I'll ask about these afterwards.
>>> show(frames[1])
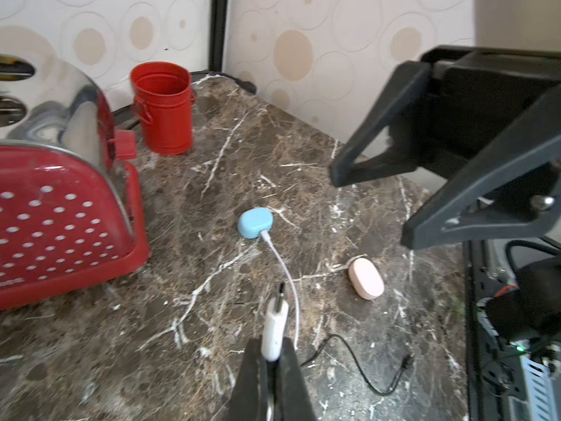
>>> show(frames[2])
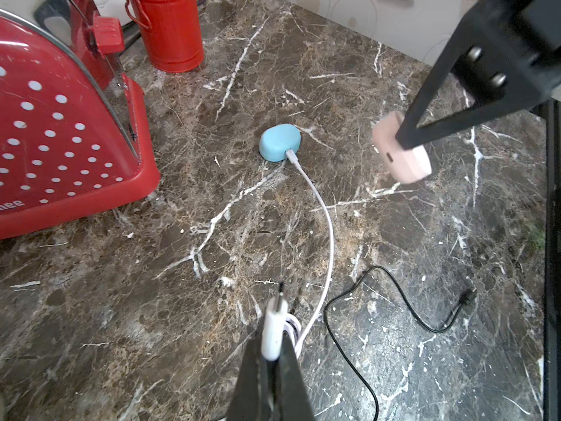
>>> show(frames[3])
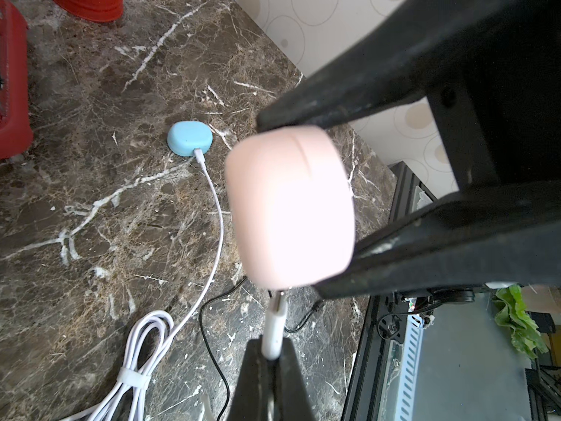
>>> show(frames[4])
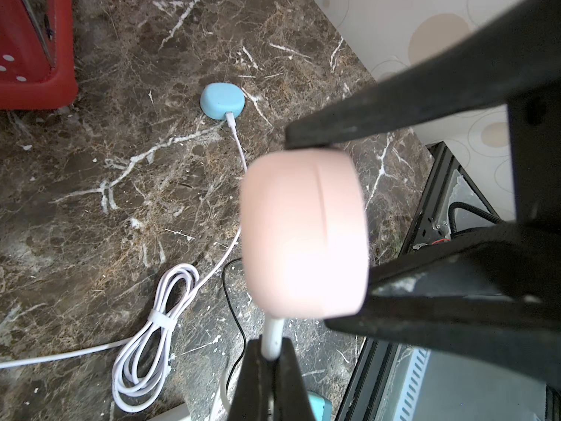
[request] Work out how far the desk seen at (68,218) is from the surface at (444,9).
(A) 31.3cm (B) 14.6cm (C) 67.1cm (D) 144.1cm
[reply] (C)
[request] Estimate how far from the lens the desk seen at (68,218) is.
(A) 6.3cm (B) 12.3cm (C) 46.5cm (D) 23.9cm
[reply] (D)
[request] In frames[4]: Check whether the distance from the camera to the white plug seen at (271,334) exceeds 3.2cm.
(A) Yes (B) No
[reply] (A)
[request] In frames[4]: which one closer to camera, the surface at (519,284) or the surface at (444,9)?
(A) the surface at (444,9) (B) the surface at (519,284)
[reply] (B)
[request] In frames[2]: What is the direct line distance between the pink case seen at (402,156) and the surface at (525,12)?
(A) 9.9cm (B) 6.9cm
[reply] (A)
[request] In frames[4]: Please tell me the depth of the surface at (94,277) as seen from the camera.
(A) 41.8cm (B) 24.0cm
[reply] (B)
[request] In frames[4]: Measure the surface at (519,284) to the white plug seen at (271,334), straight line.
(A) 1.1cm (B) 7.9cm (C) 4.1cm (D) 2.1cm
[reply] (B)
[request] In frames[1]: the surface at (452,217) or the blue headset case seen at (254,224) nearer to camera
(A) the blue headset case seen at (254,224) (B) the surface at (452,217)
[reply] (B)
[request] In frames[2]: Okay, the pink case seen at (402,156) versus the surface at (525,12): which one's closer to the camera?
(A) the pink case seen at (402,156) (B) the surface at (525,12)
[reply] (B)
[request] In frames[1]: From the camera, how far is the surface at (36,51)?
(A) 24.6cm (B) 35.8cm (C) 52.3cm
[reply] (B)
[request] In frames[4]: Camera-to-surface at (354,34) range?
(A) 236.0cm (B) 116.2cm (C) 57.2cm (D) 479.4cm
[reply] (C)
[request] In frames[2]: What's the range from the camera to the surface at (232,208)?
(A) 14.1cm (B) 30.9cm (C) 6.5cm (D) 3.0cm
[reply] (B)
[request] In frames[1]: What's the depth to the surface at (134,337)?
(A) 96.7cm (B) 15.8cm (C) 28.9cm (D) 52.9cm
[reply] (C)
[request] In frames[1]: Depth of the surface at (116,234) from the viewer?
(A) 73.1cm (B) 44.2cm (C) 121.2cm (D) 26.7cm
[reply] (D)
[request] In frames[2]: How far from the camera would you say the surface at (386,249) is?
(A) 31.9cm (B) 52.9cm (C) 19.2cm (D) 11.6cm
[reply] (A)
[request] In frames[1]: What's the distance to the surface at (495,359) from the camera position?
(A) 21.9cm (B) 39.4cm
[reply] (B)
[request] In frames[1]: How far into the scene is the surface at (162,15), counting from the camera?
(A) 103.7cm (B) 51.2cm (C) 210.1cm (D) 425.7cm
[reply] (B)
